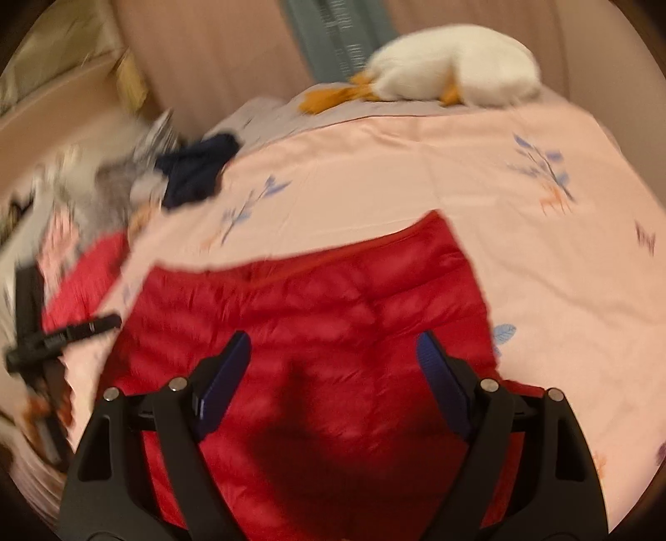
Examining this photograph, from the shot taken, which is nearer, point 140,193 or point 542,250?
point 542,250

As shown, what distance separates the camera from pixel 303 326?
176 mm

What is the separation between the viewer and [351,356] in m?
0.158

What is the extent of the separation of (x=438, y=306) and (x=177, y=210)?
2.635 feet

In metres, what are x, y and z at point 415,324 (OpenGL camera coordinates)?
(0.056, -0.041, -0.166)

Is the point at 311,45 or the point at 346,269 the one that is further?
the point at 311,45

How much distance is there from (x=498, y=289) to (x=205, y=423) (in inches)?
10.17

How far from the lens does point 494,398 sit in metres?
0.061

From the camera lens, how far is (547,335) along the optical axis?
16.3cm

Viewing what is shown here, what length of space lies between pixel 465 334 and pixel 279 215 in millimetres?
380

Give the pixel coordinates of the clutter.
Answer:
(103,183)

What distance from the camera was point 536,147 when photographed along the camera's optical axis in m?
0.362

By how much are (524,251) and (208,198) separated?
0.751 metres

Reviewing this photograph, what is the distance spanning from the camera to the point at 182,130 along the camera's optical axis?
1.314 m

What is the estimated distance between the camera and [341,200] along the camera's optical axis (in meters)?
0.418

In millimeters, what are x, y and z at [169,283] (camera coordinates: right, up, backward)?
(-216, -25, -287)

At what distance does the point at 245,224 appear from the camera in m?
0.474

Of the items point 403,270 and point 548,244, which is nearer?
point 403,270
